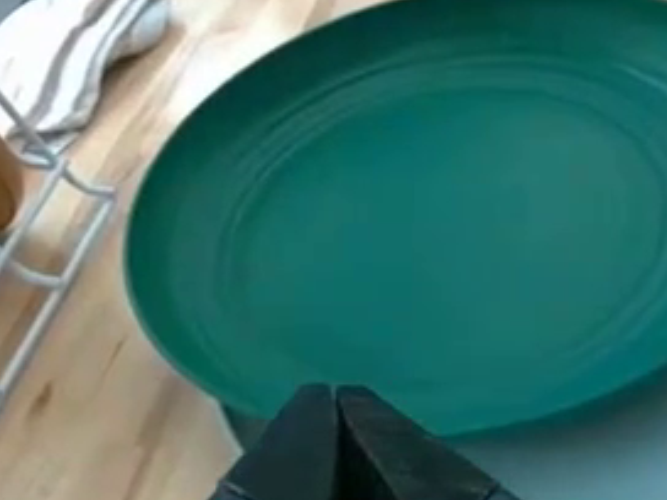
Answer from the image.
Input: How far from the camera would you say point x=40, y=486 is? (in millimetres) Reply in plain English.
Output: Measured from the camera, point x=40, y=486 is 310 mm away.
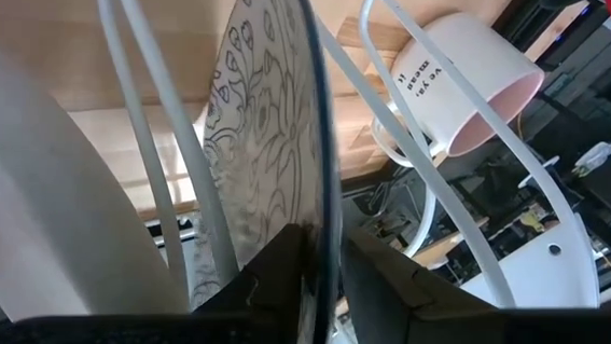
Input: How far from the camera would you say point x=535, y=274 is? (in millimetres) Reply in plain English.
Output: Measured from the camera, point x=535, y=274 is 160 mm away.
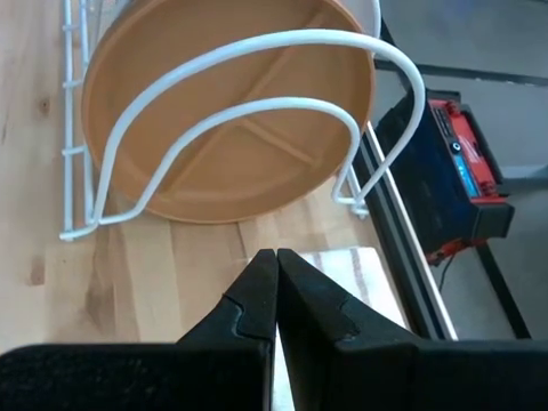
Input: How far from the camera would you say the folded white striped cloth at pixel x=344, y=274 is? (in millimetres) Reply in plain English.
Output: Measured from the camera, the folded white striped cloth at pixel x=344, y=274 is 299 mm away.
